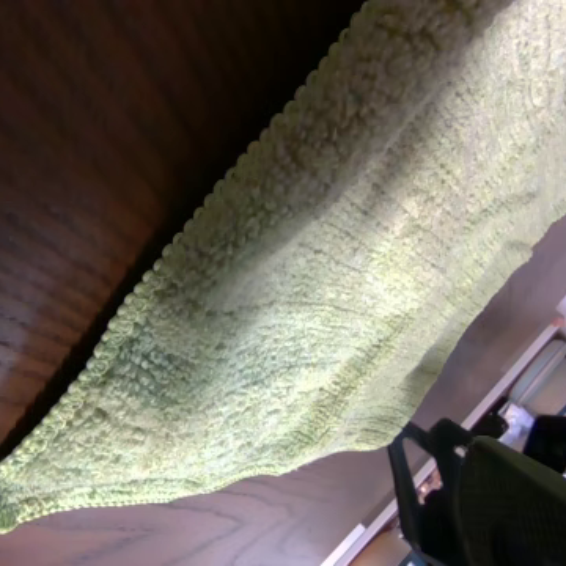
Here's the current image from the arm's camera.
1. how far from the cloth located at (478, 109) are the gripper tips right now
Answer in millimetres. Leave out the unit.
118
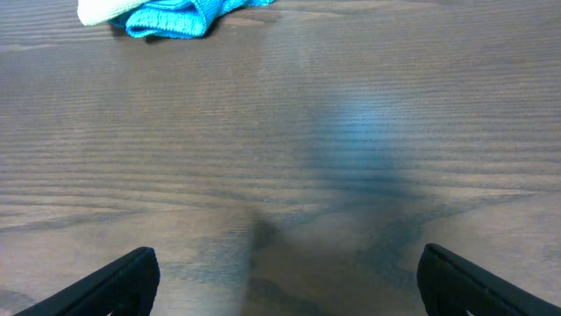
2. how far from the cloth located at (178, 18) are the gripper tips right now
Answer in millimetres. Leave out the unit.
245
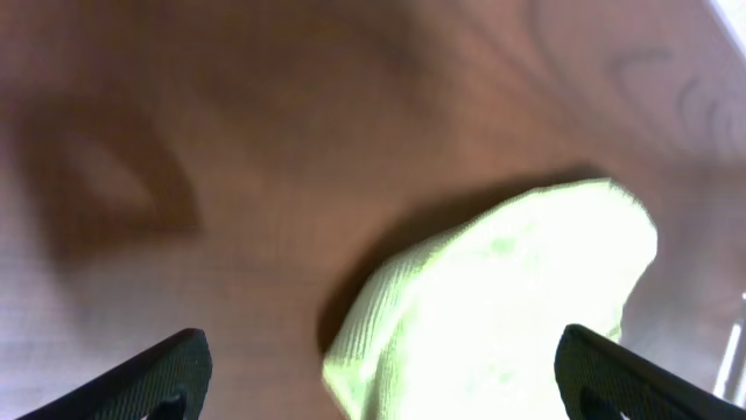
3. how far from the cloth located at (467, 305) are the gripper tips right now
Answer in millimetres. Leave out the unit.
120
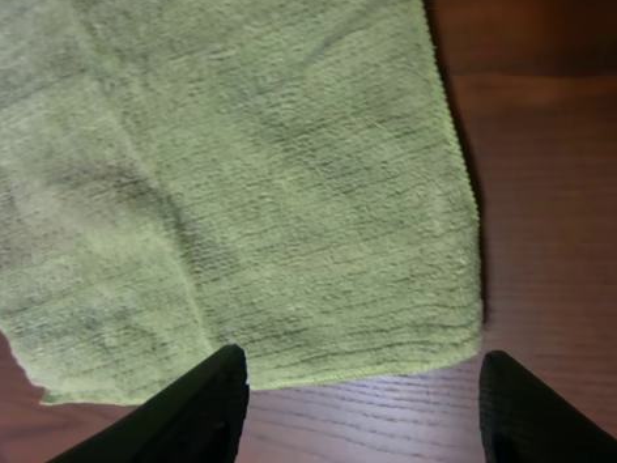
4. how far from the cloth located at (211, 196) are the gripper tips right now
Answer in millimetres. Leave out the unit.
144
